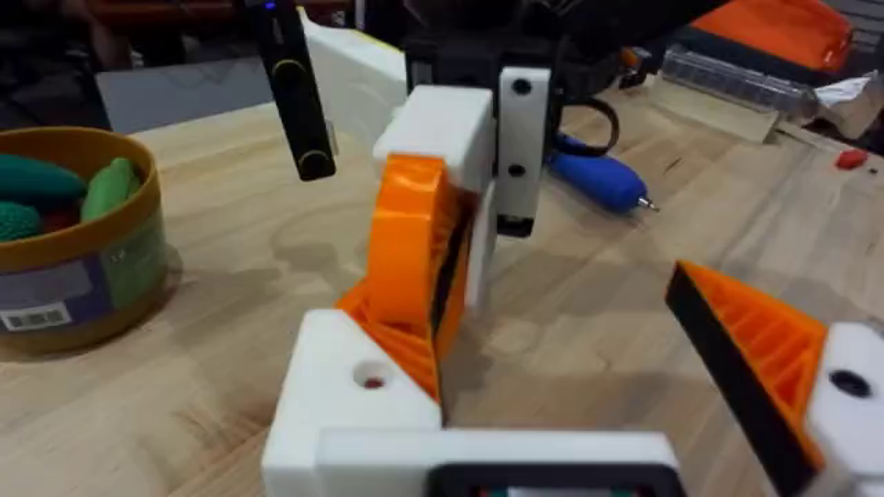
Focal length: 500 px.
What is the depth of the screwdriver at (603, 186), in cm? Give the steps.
Actual size ≈ 4.8 cm
Edge pixels: (594, 200), (620, 162)
Size in pixels = √((620 - 594)² + (200 - 162)²) = 46 px
Distance from the camera = focal length · actual size / size in pixels = 500 · 4.8 / 46 = 52.2 cm
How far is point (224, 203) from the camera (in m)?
0.476
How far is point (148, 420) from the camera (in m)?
0.298
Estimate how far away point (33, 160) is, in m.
0.322
